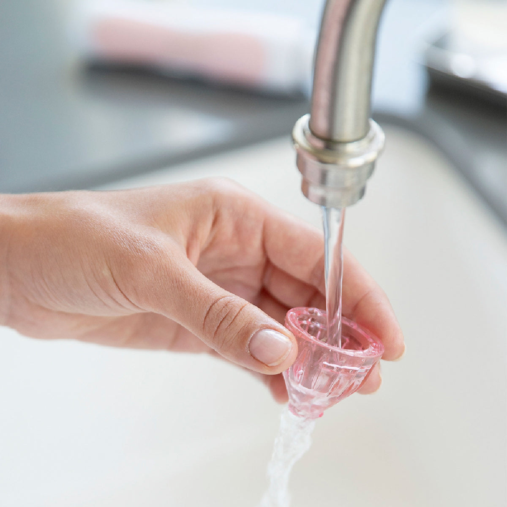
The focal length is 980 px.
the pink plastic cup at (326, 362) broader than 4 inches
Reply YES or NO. NO
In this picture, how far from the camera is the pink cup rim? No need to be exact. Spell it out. fifteen inches
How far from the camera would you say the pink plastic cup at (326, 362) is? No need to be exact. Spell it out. thirteen inches
